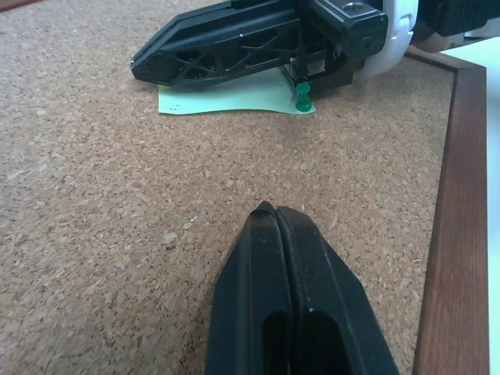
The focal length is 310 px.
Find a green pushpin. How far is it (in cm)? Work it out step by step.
Position in the image: (305, 105)
Endpoints: (303, 82), (303, 112)
Span in pixels = 112 − 82 = 30 px
Actual span ≈ 1.4 cm
Depth = focal length × actual span / span in pixels = 310 × 1.4 / 30 = 14.5 cm
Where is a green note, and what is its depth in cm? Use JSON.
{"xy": [266, 90], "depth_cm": 15.6}
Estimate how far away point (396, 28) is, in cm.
12.3
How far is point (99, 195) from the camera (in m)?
0.104
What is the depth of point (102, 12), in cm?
19.4
